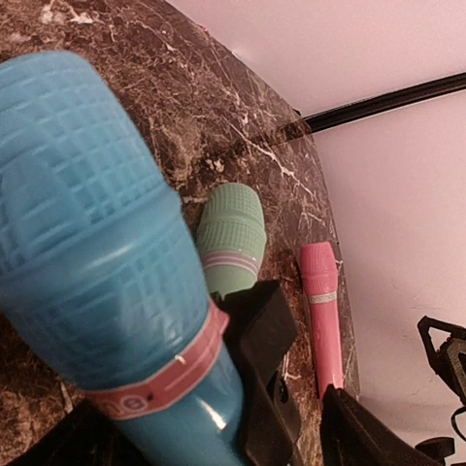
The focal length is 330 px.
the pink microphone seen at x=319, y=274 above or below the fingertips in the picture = above
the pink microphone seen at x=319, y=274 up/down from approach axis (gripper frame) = 0.10 metres down
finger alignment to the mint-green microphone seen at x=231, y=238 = 0.01 metres to the right and 0.01 metres up
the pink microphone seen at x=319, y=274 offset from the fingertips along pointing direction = 0.25 metres
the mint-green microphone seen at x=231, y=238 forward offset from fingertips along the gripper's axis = 0.11 metres
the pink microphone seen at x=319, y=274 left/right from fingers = 0.12 metres to the right
